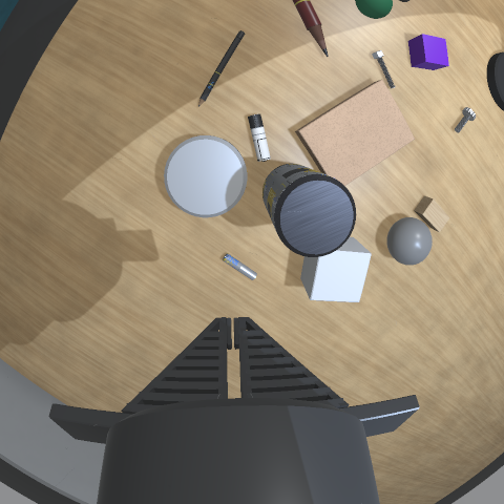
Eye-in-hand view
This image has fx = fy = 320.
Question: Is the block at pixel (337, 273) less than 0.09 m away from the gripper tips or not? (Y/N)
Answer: N

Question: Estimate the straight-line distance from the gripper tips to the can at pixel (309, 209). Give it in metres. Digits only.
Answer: 0.126

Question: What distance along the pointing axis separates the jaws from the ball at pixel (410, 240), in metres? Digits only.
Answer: 0.157

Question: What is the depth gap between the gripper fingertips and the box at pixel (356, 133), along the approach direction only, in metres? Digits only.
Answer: 0.221

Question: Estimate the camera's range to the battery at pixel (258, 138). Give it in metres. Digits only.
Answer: 0.312

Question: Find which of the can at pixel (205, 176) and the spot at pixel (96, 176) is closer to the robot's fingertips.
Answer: can at pixel (205, 176)

